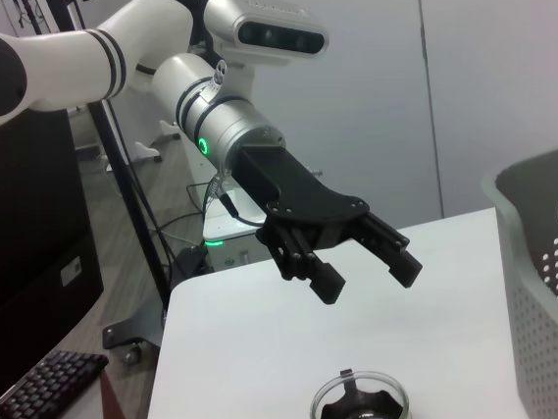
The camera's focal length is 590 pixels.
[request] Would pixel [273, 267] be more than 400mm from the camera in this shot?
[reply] Yes.
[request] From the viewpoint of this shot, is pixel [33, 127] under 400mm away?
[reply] No.
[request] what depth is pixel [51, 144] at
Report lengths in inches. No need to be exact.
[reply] 33in.
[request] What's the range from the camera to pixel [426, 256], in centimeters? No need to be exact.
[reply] 68cm.
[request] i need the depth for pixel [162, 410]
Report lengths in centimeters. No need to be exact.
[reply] 56cm.
